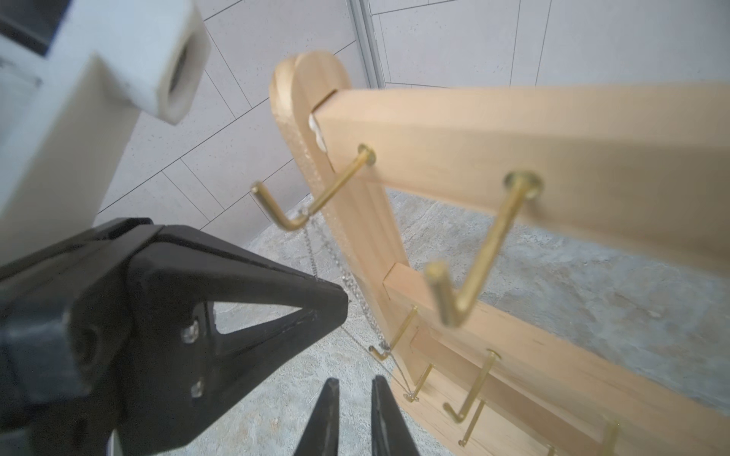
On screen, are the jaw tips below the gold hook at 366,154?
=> Yep.
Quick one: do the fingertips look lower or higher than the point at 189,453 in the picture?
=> Higher.
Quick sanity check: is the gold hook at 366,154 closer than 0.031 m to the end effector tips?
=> Nope.
